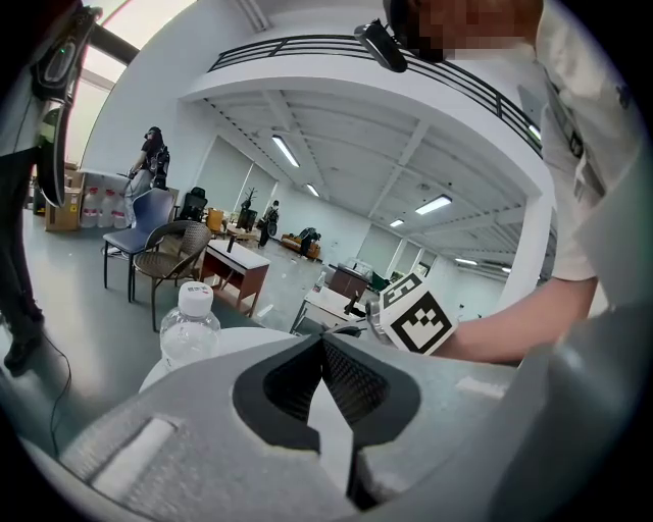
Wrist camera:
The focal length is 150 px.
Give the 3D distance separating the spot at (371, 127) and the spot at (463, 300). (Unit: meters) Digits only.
5.93
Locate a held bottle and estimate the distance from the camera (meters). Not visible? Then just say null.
null
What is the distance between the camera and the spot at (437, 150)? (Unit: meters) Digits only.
1.53
